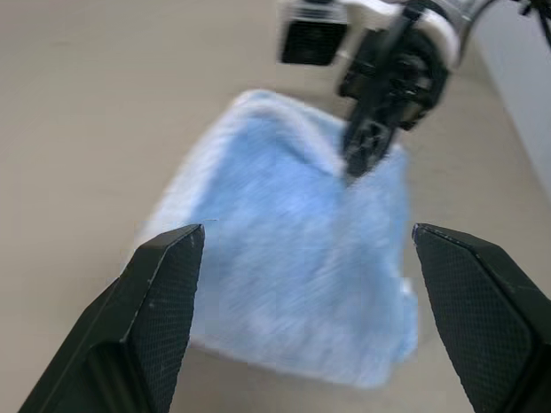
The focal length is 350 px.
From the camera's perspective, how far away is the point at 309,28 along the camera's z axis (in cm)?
22.2

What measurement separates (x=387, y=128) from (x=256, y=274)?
4.44 inches

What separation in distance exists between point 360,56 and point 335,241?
0.383 ft

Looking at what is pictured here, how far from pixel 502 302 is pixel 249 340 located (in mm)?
120

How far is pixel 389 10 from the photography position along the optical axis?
0.221m

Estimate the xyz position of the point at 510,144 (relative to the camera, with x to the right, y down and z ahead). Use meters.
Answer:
(0.195, -0.051, 0.288)

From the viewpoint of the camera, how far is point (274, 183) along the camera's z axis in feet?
0.722

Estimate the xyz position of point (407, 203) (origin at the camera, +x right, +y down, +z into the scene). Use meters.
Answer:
(0.089, -0.002, 0.236)

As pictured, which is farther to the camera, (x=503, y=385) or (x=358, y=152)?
(x=358, y=152)

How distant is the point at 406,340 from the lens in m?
0.169

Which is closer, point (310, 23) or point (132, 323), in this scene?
point (132, 323)

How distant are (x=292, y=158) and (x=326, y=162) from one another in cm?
2.3

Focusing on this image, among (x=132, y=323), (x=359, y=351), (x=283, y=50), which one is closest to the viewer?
(x=132, y=323)

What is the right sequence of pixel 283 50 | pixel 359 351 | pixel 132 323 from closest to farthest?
pixel 132 323 < pixel 359 351 < pixel 283 50

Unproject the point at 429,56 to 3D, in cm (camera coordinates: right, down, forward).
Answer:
(9.0, -8.8, 20.3)

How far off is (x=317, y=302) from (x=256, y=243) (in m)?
0.046

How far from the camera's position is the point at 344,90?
0.750 feet

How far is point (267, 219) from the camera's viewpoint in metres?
0.204

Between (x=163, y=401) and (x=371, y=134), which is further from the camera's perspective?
(x=371, y=134)

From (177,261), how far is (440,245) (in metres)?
0.066

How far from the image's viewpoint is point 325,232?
0.204 metres

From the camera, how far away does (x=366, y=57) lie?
21.5cm

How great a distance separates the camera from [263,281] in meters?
0.181
